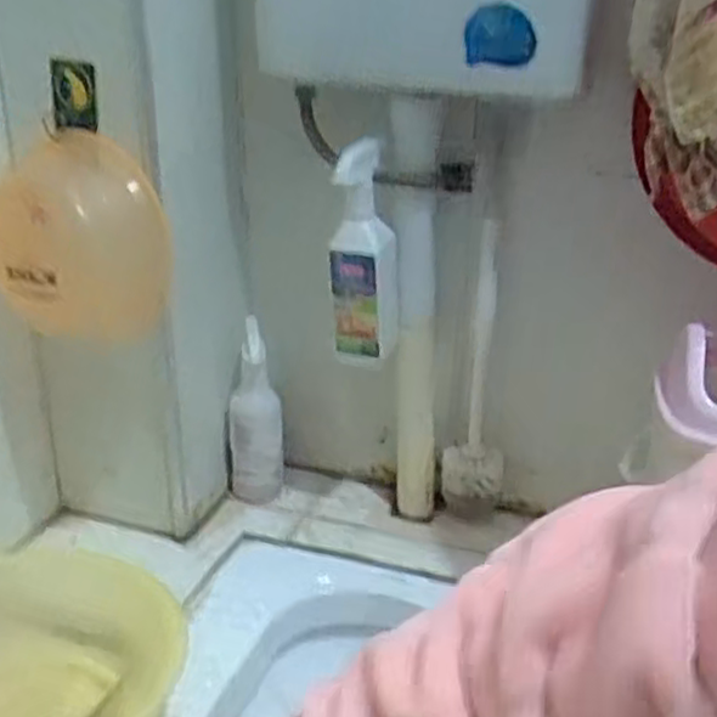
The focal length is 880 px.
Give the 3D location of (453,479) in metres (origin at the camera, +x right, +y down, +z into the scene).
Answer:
(0.121, 0.153, 1.119)

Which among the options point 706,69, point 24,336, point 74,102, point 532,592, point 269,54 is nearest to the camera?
point 532,592

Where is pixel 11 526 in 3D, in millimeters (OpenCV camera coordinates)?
(-423, 205, 1064)

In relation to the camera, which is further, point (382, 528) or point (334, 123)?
point (382, 528)

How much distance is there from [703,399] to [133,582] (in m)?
0.587

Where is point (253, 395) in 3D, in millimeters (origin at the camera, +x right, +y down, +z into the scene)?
(-133, 47, 1112)

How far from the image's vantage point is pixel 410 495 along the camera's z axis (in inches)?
48.01

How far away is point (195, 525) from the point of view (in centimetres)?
110.8

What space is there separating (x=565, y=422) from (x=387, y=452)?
24.0 cm

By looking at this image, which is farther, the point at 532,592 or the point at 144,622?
the point at 144,622

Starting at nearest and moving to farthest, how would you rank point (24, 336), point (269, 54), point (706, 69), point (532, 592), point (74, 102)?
1. point (532, 592)
2. point (706, 69)
3. point (74, 102)
4. point (24, 336)
5. point (269, 54)

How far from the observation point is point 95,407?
102.5 cm

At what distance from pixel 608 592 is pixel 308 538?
0.865 metres

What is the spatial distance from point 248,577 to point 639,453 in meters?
0.466

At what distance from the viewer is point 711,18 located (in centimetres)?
60.7

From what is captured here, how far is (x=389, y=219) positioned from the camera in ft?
3.101

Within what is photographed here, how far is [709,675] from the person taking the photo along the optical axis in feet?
0.771

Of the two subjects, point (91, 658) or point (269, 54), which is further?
point (269, 54)

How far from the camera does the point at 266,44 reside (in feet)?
3.427

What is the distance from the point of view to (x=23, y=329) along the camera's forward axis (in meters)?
0.971

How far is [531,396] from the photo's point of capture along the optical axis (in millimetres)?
1088

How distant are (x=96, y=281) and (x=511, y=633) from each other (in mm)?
712

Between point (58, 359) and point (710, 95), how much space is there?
27.89 inches
